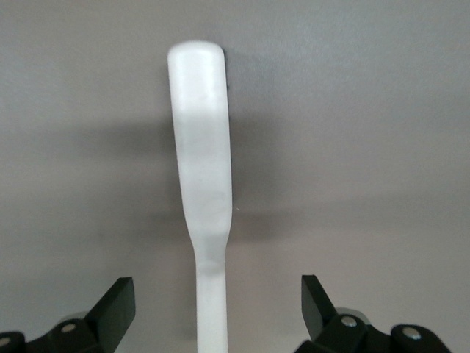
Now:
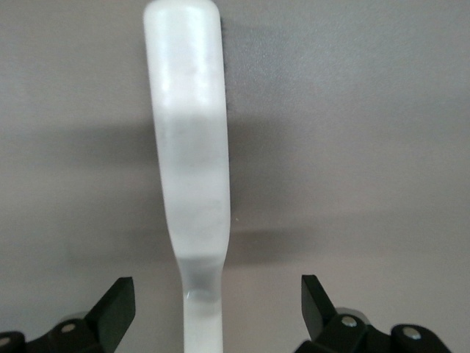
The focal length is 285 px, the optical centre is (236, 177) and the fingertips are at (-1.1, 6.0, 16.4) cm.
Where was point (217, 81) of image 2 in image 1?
[221, 102]
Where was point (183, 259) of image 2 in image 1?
[196, 236]
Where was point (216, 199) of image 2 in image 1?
[221, 189]
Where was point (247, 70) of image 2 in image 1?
[246, 89]
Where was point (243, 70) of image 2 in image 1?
[242, 89]
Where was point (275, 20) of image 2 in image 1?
[267, 49]
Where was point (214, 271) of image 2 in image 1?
[219, 250]
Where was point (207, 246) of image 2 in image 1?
[214, 226]
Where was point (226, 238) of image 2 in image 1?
[229, 222]
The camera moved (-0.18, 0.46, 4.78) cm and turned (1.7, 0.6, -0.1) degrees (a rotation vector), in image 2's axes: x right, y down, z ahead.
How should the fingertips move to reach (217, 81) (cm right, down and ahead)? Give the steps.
Same point in image 1: (221, 102)
Lens distortion: small
With the camera's turn undone = (221, 102) rotated by (-1.7, -0.6, 0.1) degrees = (218, 111)
Disparity in y = 111 − 81 = 30 px
Pixels from centre = 111 − 177 = -66 px
Depth = (focal length × move down − pixels from centre × move ahead) / disparity = (285 × 0.46 − (-66) × 4.78) / 30 = (131.1 − (-315.48)) / 30 = 446.58 / 30 = 14.9 cm
Right of the camera = (x − centre x) × depth / focal length = (217 − 236) × 14.9 / 285 = -1.0 cm
Down from the camera = (y − centre y) × depth / focal length = (81 − 177) × 14.9 / 285 = -5.0 cm
From the fingertips = (right, down, depth) − fingertips = (-1.0, -5.0, 14.9) − (-1.1, 6.0, 16.4) = (0.1, -11.0, -1.5) cm
If I closed now, would that point be between the fingertips? no
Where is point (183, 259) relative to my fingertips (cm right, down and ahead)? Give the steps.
Same point in image 1: (196, 236)
Lens distortion: small, but there's too little parallax to triangulate reliably
Depth ≈ 16.6 cm
Right of the camera = (x − centre x) × depth / focal length = (183 − 236) × 16.6 / 285 = -3.1 cm
Down from the camera = (y − centre y) × depth / focal length = (259 − 177) × 16.6 / 285 = 4.8 cm
From the fingertips = (right, down, depth) − fingertips = (-3.1, 4.8, 16.6) − (-1.1, 6.0, 16.4) = (-2.0, -1.2, 0.2) cm
If I closed now, would that point be between the fingertips? maybe
